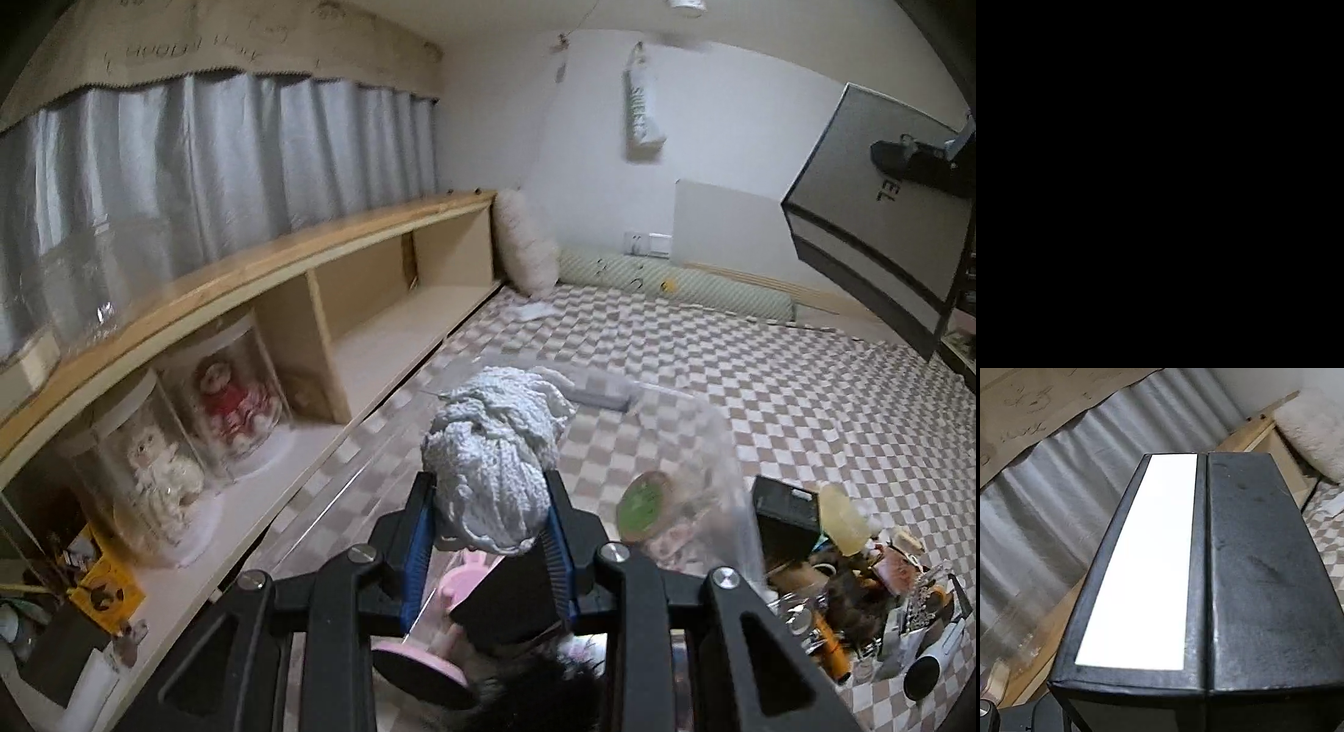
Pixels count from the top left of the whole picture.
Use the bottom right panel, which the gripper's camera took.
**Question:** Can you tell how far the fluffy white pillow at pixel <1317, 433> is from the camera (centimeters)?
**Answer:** Approximately 88.0 centimeters.

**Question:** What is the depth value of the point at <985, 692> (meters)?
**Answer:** I'd say 0.475 meters.

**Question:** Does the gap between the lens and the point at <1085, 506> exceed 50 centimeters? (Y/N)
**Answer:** Y

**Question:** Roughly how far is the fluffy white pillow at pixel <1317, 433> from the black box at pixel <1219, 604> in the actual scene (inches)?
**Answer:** 40.2 inches or so.

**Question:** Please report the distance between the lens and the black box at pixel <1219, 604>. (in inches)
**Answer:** The black box at pixel <1219, 604> sits about 2.4 inches away.

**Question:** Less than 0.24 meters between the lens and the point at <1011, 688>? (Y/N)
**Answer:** N

